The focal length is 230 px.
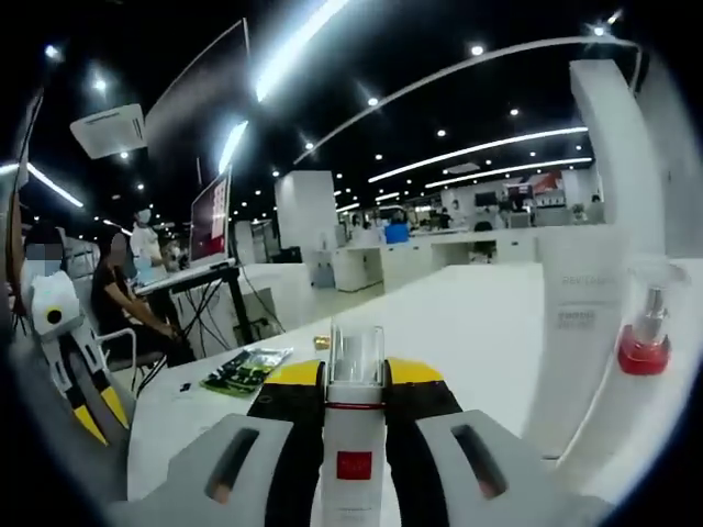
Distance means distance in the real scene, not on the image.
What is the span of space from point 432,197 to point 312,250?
3249 mm

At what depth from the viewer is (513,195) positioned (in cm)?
377.5

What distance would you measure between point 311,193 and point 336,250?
5.590ft

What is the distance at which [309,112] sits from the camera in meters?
2.821

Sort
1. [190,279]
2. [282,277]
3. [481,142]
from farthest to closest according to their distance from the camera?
[481,142] → [282,277] → [190,279]

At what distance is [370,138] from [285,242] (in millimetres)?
2807

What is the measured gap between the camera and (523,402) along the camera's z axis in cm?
16.1

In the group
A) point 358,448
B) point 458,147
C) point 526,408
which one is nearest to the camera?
point 358,448

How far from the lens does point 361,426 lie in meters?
0.075

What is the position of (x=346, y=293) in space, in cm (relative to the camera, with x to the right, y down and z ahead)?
(-10.9, 54.8, 366.2)

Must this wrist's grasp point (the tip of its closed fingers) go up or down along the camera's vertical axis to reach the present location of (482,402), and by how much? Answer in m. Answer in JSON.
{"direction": "down", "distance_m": 0.101}

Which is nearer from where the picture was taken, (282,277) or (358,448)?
(358,448)

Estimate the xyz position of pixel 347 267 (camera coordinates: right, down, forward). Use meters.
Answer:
(-0.092, 0.131, 3.725)

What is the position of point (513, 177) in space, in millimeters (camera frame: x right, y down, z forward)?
(4053, -2075, 4594)

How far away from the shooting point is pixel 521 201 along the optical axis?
3.684 meters

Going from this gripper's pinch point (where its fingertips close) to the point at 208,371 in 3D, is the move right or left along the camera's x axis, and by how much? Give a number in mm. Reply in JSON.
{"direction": "left", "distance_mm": 276}

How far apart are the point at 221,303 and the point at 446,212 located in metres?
5.232

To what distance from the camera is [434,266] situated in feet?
8.343

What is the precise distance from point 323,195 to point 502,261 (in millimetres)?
3957

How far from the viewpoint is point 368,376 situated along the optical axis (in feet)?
0.321

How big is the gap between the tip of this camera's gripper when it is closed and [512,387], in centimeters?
20.8

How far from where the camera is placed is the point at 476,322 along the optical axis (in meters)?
0.391

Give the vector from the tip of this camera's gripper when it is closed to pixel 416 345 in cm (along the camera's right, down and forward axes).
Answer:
(9.5, 9.0, 23.4)

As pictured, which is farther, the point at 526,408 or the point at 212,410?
the point at 212,410

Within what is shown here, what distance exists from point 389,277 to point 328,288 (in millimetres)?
1615

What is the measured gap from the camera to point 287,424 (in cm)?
5.4
